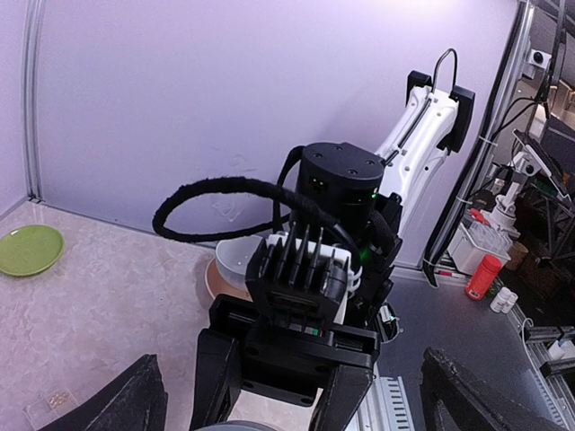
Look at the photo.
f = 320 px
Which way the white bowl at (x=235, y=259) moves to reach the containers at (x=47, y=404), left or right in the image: left.
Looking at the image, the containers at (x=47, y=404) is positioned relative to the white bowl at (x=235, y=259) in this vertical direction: down.
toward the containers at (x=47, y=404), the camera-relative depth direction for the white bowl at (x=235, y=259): closer
